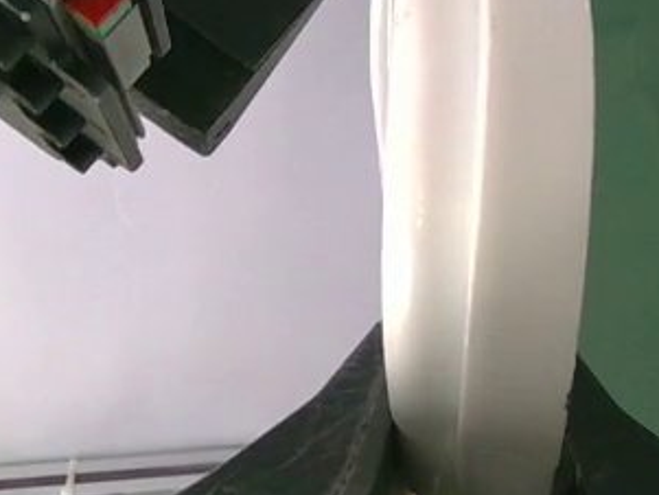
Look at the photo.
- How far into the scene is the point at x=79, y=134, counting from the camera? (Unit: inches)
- About 6.9 inches.
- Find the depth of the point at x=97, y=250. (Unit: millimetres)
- Around 557 millimetres.
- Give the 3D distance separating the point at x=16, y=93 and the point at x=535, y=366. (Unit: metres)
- I'd say 0.100 metres.
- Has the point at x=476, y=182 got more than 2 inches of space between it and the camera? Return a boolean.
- True
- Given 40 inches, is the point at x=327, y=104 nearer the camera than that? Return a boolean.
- True
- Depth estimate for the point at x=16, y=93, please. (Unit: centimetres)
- About 15.8 centimetres from the camera.
